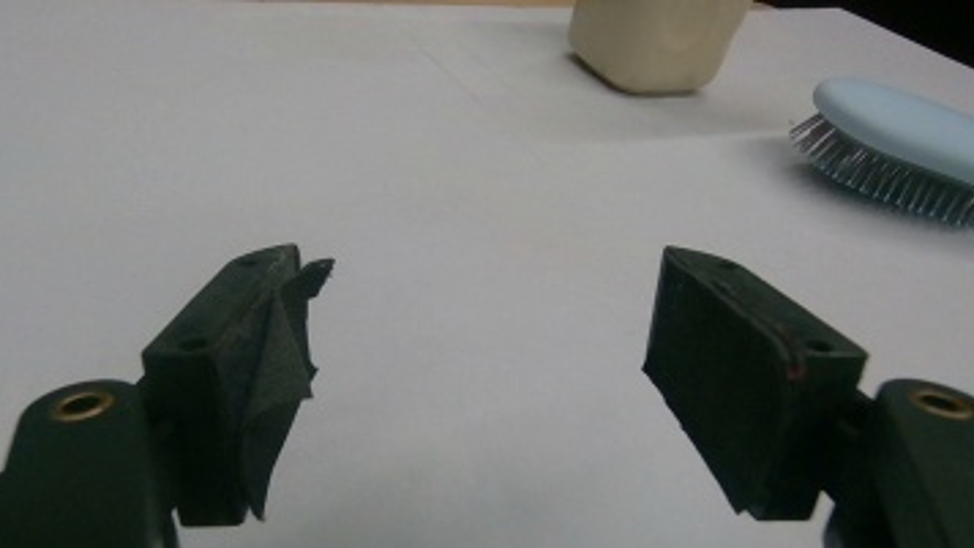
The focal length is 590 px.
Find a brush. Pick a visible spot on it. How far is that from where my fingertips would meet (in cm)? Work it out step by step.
Where the fingertips would meet: pixel (476, 302), depth: about 10.8 cm
Brush: pixel (898, 145), depth: about 27.8 cm
Ahead = object depth - fingertip depth = 27.8 - 10.8 = 17.0 cm
Right of the fingertips: about 20.8 cm
Down from the fingertips: about -8.2 cm
Total distance = sqrt(ahead^2 + right^2 + down^2) = sqrt(17.0^2 + 20.8^2 + (-8.2)^2) = 28.1 cm
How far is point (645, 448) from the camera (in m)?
0.170
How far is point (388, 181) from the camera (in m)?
0.251
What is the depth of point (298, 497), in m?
0.142
